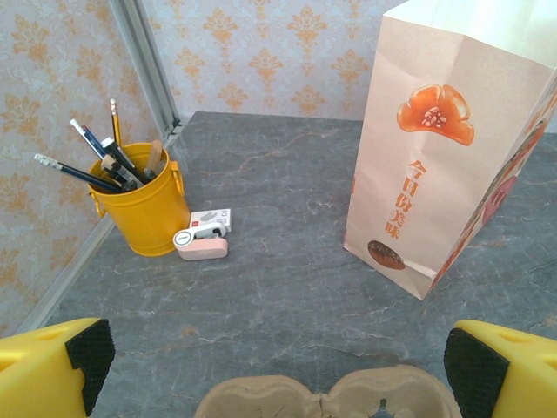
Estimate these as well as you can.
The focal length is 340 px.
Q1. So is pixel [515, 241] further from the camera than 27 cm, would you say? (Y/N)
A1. Y

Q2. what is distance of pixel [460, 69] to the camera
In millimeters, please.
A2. 212

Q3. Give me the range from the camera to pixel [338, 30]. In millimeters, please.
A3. 519

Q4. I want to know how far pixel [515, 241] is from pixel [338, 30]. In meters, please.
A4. 0.385

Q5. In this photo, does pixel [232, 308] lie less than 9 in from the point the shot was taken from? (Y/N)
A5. N

